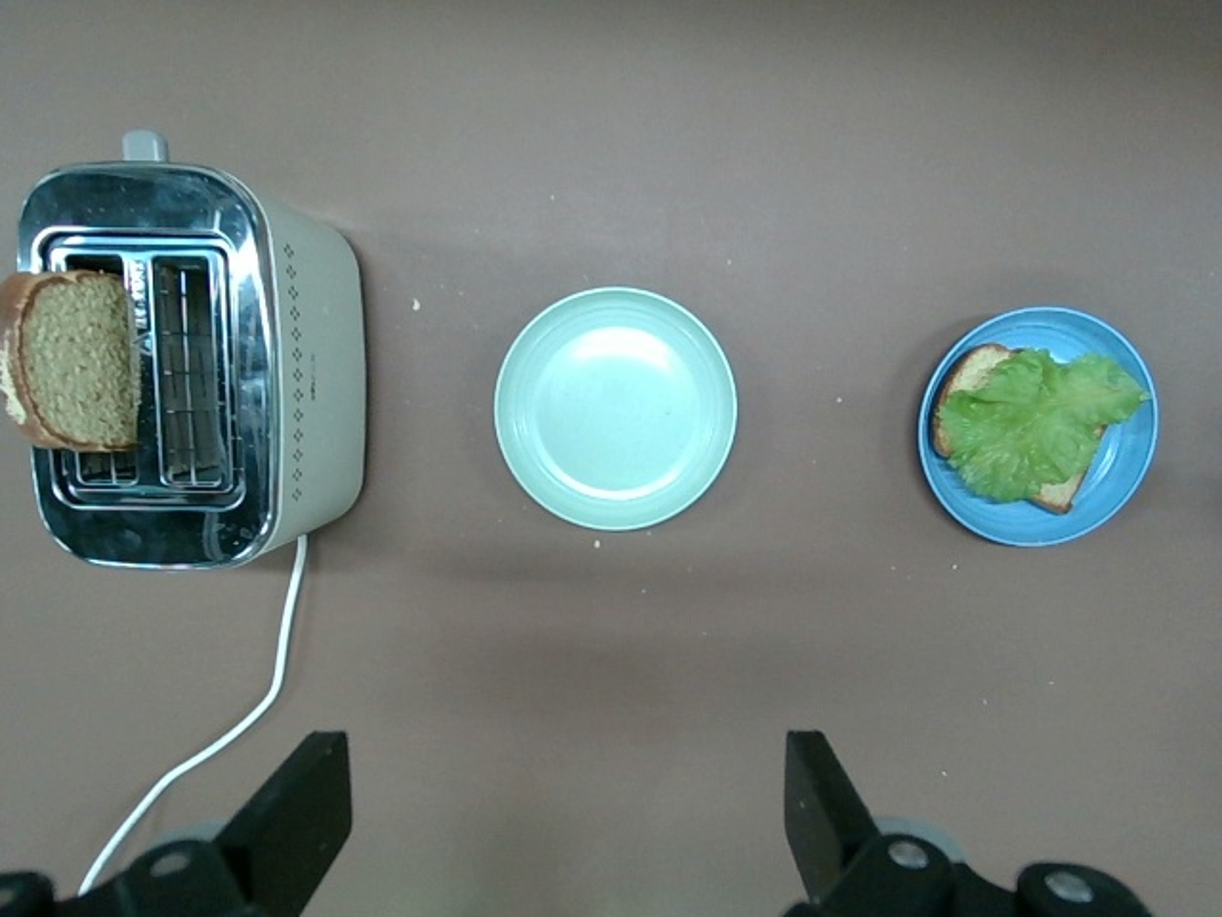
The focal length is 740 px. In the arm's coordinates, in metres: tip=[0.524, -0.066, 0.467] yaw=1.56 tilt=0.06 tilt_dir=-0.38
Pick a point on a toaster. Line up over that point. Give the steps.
Toaster: pixel (243, 287)
Going straight down, the gripper lands at: (617, 461)
Gap right in the picture ~ -0.218 m
Gap up in the picture ~ 0.133 m
Picture right, in the arm's axes = (cos(yaw), sin(yaw)) = (cos(1.56), sin(1.56)) = (0.011, 1.000)
Picture up, in the arm's axes = (-sin(yaw), cos(yaw)) = (-1.000, 0.011)
Move = gap right * picture right + gap up * picture up = -0.218 * (0.011, 1.000) + 0.133 * (-1.000, 0.011) = (-0.135, -0.217) m
New position = tip + move = (0.524, -0.066) + (-0.135, -0.217) = (0.389, -0.283) m
Length of the move = sqrt((-0.135)**2 + (-0.217)**2) = 0.256 m
Lined up to begin with (within 0.02 m)? 0.256 >= 0.02, so no
